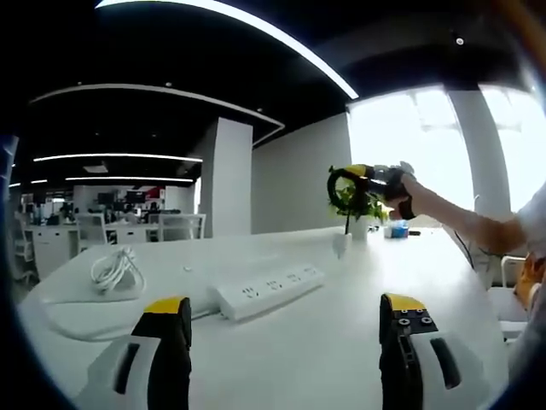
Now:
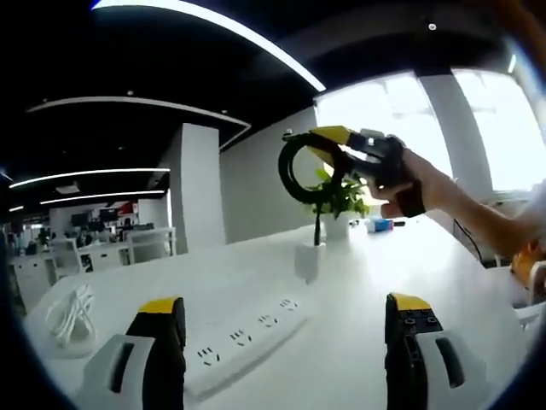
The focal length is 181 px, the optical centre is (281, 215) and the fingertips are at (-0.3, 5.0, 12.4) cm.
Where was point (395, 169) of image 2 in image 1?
[396, 188]
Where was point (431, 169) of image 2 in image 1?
[419, 187]
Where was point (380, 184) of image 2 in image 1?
[387, 197]
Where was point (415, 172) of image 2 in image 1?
[410, 190]
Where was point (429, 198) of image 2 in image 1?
[417, 207]
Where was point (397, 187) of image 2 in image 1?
[399, 199]
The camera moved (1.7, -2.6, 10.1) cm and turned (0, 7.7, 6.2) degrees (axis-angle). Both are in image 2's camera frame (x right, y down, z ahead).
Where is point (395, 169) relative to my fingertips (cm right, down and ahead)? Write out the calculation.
Match in image 1: (396, 188)
Lens distortion: too large to triangulate
Estimated depth ≈ 19.9 cm
Right of the camera ≈ 15.1 cm
Down from the camera ≈ -6.1 cm
From the fingertips = (right, down, depth) − fingertips = (15.1, -6.1, 19.9) − (-0.3, 5.0, 12.4) = (15.4, -11.1, 7.5) cm
If I closed now, would that point be between the fingertips? no
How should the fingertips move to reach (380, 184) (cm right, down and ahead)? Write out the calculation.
Match in image 1: (387, 197)
Lens distortion: too large to triangulate
Estimated depth ≈ 22.7 cm
Right of the camera ≈ 14.1 cm
Down from the camera ≈ -4.3 cm
From the fingertips = (right, down, depth) − fingertips = (14.1, -4.3, 22.7) − (-0.3, 5.0, 12.4) = (14.4, -9.3, 10.3) cm
If I closed now, would that point be between the fingertips? no
